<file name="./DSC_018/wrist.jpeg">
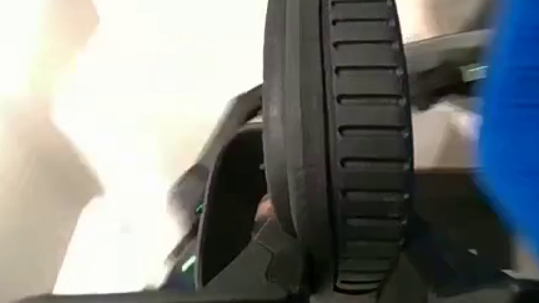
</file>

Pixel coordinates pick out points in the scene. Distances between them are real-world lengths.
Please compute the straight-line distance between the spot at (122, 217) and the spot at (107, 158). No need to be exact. They're about 514 millimeters apart.
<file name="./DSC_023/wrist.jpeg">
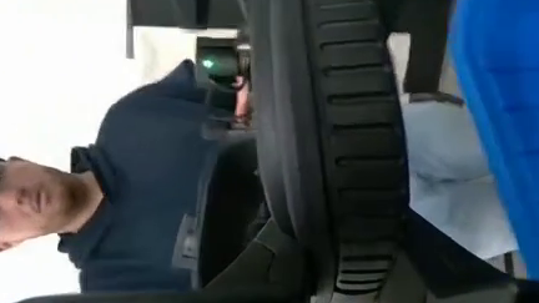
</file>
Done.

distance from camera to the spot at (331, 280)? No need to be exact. The spot at (331, 280) sits about 85 millimeters away.
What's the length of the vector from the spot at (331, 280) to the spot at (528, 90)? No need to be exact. Straight line: 262 millimeters.
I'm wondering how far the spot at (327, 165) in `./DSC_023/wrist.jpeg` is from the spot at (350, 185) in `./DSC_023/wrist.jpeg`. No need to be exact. Straight line: 6 millimeters.
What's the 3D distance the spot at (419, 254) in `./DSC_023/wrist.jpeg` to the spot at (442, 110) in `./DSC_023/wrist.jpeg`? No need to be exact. I'd say 1304 millimeters.
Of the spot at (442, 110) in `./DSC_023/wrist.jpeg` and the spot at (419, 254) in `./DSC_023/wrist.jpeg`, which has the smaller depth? The closer one is the spot at (419, 254) in `./DSC_023/wrist.jpeg`.
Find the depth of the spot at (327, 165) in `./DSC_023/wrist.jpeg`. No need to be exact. The depth is 75 millimeters.
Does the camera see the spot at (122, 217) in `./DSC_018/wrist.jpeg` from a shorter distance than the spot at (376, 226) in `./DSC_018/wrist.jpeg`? No
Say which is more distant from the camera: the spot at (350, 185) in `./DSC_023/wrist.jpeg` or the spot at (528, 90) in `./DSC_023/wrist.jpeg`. I'd go with the spot at (528, 90) in `./DSC_023/wrist.jpeg`.
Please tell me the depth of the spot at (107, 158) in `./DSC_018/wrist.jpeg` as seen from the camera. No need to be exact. 3017 millimeters.
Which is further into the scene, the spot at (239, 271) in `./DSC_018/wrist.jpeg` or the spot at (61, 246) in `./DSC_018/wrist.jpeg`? The spot at (61, 246) in `./DSC_018/wrist.jpeg` lies farther out.
